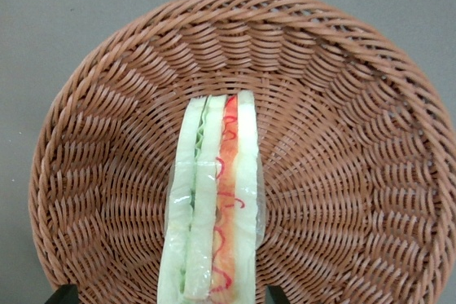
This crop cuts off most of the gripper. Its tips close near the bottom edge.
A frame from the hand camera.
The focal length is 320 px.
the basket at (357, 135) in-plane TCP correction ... 5 inches right / 3 inches up.
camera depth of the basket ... 9 inches.
